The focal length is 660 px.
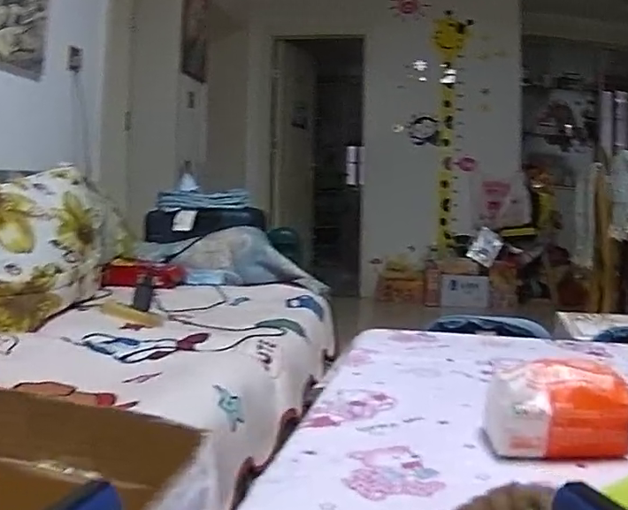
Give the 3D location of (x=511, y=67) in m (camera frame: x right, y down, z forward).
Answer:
(1.202, -1.183, 3.869)

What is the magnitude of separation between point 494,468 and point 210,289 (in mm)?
1415

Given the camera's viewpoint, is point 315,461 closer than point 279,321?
Yes

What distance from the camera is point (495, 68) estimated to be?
3.881m

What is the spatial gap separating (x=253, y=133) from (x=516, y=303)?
1.888m

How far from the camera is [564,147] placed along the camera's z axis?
14.318ft

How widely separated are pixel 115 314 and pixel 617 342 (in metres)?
1.074

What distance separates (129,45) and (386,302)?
210.8 cm

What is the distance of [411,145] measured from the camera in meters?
4.011

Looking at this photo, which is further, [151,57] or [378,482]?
[151,57]

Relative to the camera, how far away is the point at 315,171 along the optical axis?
4.599m

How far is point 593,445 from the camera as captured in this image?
0.494m

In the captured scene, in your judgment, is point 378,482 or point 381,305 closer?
point 378,482

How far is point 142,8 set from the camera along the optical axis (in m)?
2.918

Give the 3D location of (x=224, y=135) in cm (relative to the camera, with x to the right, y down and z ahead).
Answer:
(-52.3, -70.2, 381.6)

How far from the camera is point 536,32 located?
13.626 feet

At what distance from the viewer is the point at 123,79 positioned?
2.887 m

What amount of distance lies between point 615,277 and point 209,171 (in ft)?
7.385

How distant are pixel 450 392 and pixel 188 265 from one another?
4.458 ft

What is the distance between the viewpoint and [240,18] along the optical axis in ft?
12.365

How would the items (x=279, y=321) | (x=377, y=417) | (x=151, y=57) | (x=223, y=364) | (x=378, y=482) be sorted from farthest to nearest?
(x=151, y=57), (x=279, y=321), (x=223, y=364), (x=377, y=417), (x=378, y=482)

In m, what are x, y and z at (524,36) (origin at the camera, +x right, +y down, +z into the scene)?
(1.410, -1.526, 4.214)

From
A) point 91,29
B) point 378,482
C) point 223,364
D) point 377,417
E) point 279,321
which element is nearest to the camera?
point 378,482
